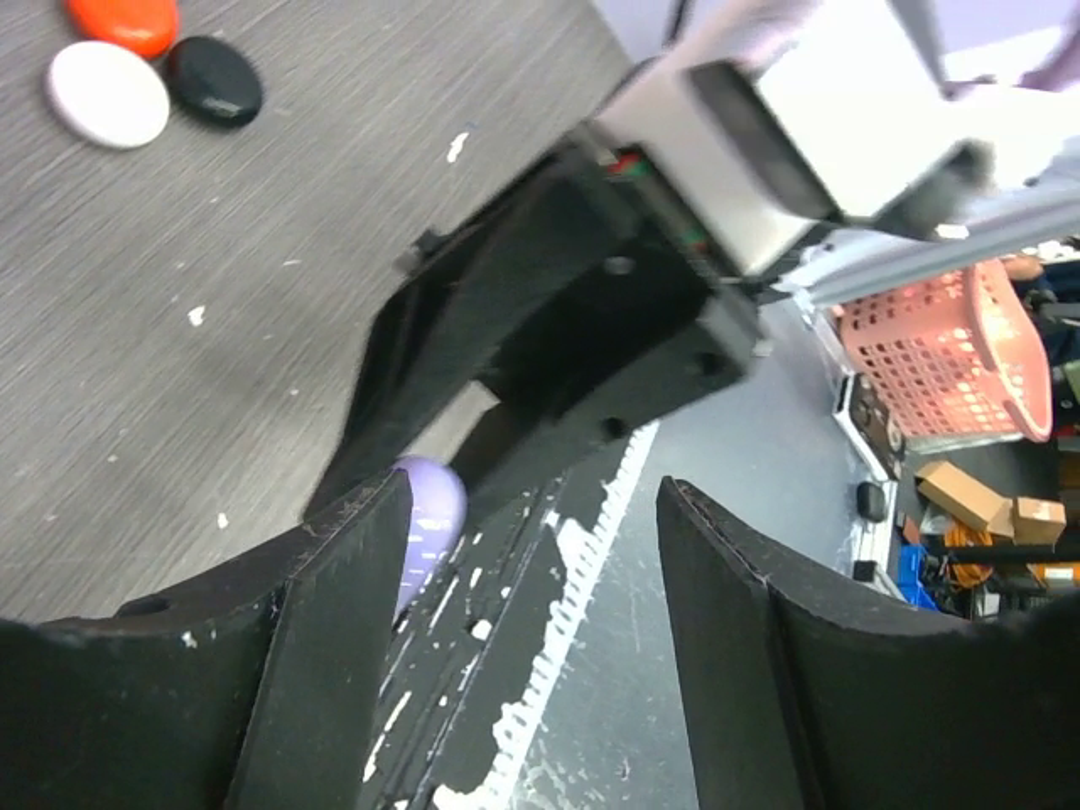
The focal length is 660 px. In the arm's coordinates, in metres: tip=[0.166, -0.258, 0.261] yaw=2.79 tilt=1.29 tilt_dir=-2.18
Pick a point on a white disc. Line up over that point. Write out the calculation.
White disc: pixel (107, 93)
Going straight down, the gripper lands at: (443, 502)
Error right in the picture ~ -0.088 m
Error up in the picture ~ 0.210 m
Picture right, in the arm's axes = (cos(yaw), sin(yaw)) = (cos(2.79), sin(2.79)) = (-0.939, 0.344)
Picture up, in the arm's axes = (-sin(yaw), cos(yaw)) = (-0.344, -0.939)
Move = error right * picture right + error up * picture up = -0.088 * (-0.939, 0.344) + 0.210 * (-0.344, -0.939) = (0.010, -0.227) m
Goal = tip + move = (0.166, -0.258) + (0.010, -0.227) = (0.176, -0.485) m
Distance to move = sqrt(0.010**2 + (-0.227)**2) = 0.227 m
Lined up before the move (within 0.02 m)? 0.227 >= 0.02, so no
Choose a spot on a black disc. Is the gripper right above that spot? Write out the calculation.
Black disc: pixel (211, 80)
Going straight down, the gripper lands at: (443, 502)
Error right in the picture ~ -0.046 m
Error up in the picture ~ 0.242 m
Picture right, in the arm's axes = (cos(yaw), sin(yaw)) = (cos(2.79), sin(2.79)) = (-0.939, 0.344)
Picture up, in the arm's axes = (-sin(yaw), cos(yaw)) = (-0.344, -0.939)
Move = error right * picture right + error up * picture up = -0.046 * (-0.939, 0.344) + 0.242 * (-0.344, -0.939) = (-0.040, -0.243) m
Goal = tip + move = (0.166, -0.258) + (-0.040, -0.243) = (0.126, -0.501) m
Distance to move = sqrt((-0.040)**2 + (-0.243)**2) = 0.246 m
Lined up (within 0.02 m)? 0.246 >= 0.02, so no
